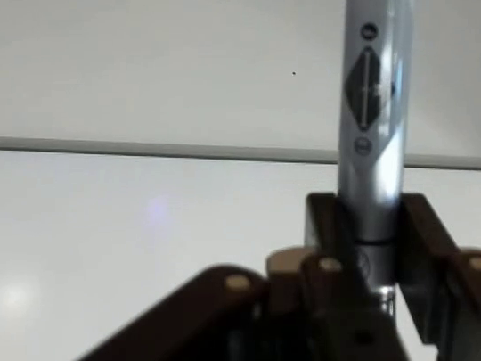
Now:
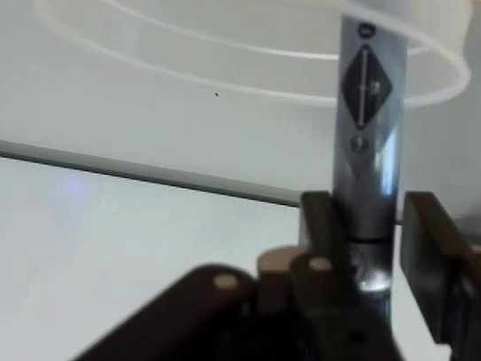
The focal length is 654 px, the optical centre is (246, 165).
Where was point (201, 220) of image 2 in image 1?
[293, 189]
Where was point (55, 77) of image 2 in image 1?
[145, 72]
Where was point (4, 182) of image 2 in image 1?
[108, 173]
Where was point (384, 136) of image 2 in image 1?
moved
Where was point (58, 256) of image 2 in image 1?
[163, 236]
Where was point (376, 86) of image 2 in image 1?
moved
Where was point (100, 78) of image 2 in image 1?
[185, 68]
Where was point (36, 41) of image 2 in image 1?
[125, 42]
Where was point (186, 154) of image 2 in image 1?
[272, 129]
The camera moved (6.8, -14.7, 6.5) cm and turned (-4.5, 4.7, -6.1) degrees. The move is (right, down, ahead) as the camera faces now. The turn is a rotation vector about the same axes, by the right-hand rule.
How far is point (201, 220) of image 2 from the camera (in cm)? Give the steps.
Match in image 1: (293, 189)
Lens distortion: small
Without the rotation = (293, 189) rotated by (4.5, -4.7, 6.1) degrees = (239, 140)
Parallax in y = 140 - 220 = -80 px
Pixels from centre = 140 - 165 = -25 px
Depth = (focal length * move down - pixels from centre * move ahead) / parallax = (654 * (-14.7) - (-25) * 6.5) / (-80) = (-9613.8 - (-162.5)) / (-80) = -9451.3 / (-80) = 118.1 cm
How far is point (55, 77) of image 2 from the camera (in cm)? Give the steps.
Match in image 1: (145, 72)
Lens distortion: small
Without the rotation = (145, 72) rotated by (4.5, -4.7, 6.1) degrees = (101, 4)
Parallax in y = 4 - 77 = -73 px
Pixels from centre = 4 - 165 = -161 px
Depth = (focal length * move down - pixels from centre * move ahead) / parallax = (654 * (-14.7) - (-161) * 6.5) / (-73) = (-9613.8 - (-1046.5)) / (-73) = -8567.3 / (-73) = 117.4 cm
